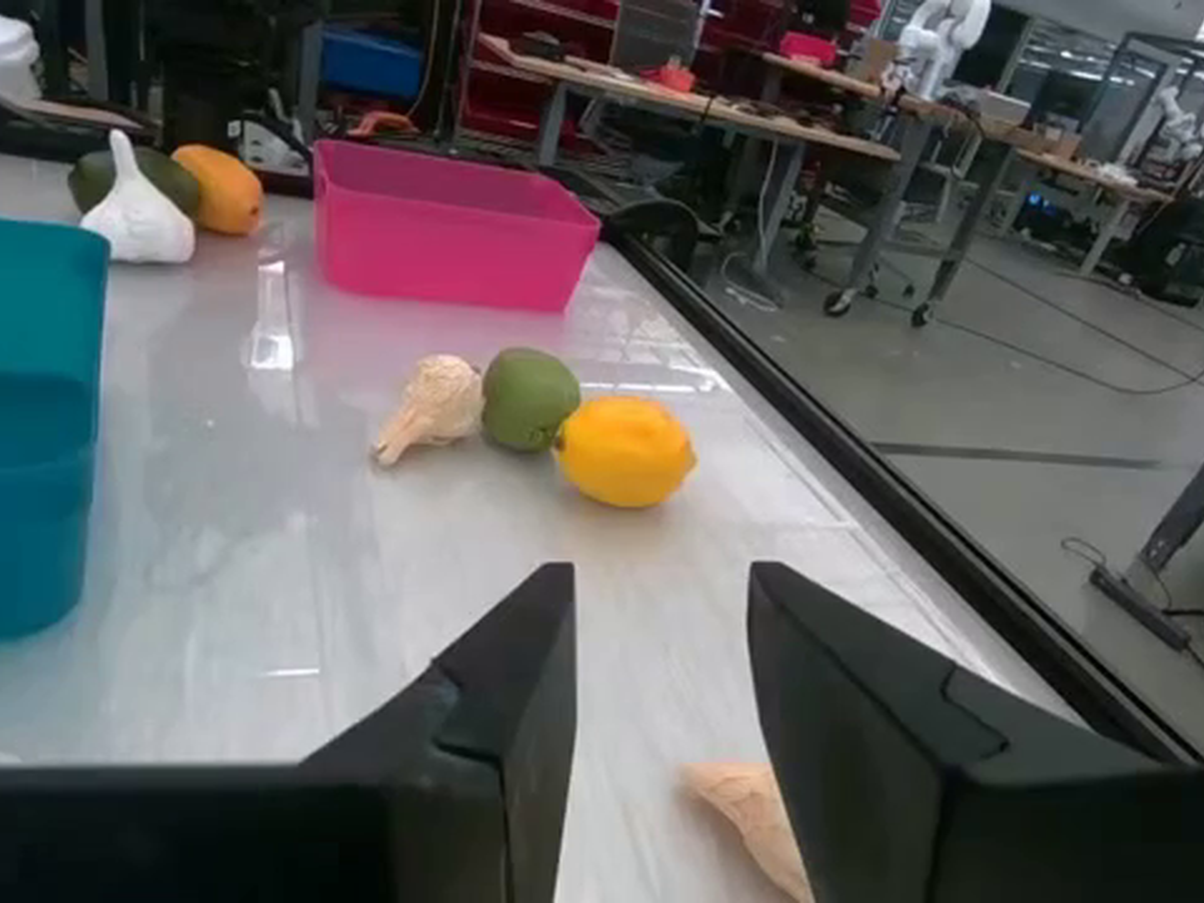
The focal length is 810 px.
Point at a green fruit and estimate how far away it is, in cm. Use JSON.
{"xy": [533, 387], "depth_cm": 39.4}
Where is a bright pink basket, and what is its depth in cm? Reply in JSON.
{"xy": [442, 229], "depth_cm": 51.5}
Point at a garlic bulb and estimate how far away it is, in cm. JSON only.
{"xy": [146, 229], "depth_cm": 46.8}
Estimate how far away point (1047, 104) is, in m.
4.486
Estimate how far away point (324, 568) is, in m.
0.302
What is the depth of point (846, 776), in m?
0.074
